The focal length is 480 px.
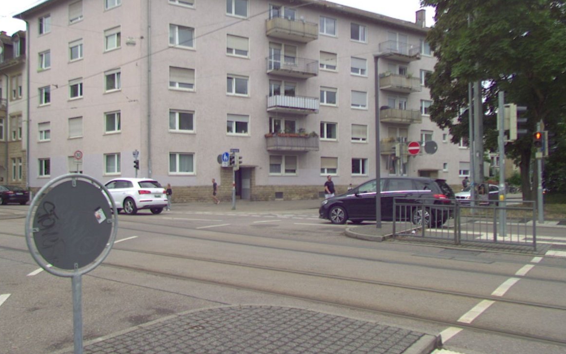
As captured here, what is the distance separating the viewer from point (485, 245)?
34.8 ft

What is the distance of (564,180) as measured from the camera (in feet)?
95.3

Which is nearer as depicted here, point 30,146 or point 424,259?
point 424,259

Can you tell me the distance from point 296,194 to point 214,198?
8694 mm

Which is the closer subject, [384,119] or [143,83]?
[143,83]

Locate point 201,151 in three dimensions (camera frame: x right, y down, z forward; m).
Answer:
(-5.85, -1.80, 33.82)

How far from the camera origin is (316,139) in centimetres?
3849

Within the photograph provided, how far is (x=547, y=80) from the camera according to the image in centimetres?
1875

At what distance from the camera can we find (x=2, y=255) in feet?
31.6

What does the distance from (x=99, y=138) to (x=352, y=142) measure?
839 inches

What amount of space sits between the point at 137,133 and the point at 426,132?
96.2 feet

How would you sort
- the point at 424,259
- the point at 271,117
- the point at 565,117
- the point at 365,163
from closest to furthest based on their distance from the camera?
the point at 424,259 → the point at 565,117 → the point at 271,117 → the point at 365,163

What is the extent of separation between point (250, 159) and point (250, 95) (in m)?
4.71

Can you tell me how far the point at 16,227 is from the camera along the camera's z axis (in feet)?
53.4

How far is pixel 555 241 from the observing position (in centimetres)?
1145

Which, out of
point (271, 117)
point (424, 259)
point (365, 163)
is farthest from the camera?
point (365, 163)

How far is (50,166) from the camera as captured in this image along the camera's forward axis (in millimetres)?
37196

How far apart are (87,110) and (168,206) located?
17.1 m

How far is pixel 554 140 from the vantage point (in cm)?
1754

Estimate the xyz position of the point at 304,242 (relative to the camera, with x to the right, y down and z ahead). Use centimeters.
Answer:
(50, 154, 1196)

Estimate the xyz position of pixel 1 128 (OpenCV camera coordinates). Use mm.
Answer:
(-25379, -4263, 41341)

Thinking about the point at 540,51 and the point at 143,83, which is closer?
the point at 540,51

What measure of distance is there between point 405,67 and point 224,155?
21.5 m
